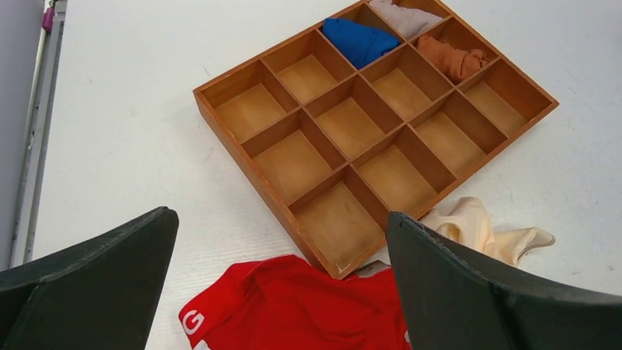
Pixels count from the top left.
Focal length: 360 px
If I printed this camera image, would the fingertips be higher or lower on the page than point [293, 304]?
In the camera image, the fingertips appear higher than point [293, 304].
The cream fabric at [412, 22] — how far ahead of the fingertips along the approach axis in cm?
37.6 centimetres ahead.
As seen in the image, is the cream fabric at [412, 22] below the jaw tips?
No.
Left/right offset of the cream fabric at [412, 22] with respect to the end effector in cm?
15.9 centimetres to the right or so.
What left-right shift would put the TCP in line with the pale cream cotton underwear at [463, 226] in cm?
For the pale cream cotton underwear at [463, 226]: 16.6 centimetres to the right.
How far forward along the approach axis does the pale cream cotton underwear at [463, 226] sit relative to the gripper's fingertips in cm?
9.7 centimetres.
